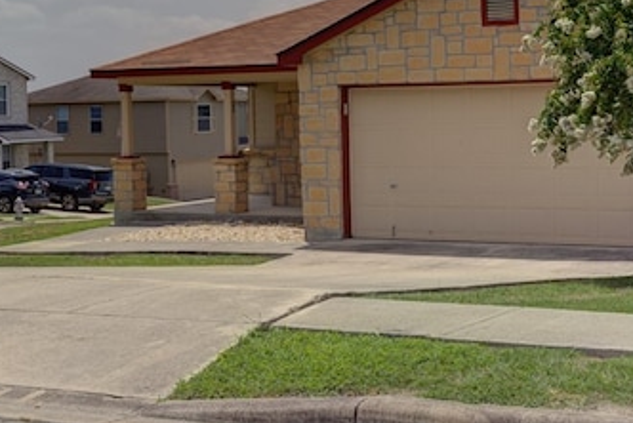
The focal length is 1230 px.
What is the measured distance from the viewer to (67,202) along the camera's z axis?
47173 millimetres

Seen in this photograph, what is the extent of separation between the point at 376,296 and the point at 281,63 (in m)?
8.08

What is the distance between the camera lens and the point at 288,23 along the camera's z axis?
2446 cm

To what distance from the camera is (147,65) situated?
76.1ft

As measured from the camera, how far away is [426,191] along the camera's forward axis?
1857 cm

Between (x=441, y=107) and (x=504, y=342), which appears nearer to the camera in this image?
(x=504, y=342)

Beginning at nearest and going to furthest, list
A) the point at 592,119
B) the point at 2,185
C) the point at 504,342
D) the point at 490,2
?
the point at 504,342, the point at 592,119, the point at 490,2, the point at 2,185

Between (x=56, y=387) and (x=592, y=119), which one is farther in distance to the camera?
(x=592, y=119)

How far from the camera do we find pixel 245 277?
14.0 m

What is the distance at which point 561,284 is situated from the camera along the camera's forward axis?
12613 millimetres

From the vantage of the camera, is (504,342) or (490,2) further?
(490,2)

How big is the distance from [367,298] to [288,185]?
1614cm

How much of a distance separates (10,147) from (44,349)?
1978 inches

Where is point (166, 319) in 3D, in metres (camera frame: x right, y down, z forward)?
(-1.28, 0.93, 10.77)

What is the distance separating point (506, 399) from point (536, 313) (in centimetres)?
300

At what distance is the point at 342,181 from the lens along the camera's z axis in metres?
19.0

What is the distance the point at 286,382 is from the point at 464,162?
33.6ft

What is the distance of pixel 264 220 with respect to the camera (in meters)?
23.6

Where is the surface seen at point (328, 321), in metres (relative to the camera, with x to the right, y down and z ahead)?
(0.11, 0.92, 10.41)

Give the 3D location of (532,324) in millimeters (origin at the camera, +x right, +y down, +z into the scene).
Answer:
(1733, 910, 9819)

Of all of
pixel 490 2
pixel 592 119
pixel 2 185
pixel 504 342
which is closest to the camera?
pixel 504 342

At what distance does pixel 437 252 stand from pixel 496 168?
1680 millimetres

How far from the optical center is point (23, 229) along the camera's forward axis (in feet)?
85.4
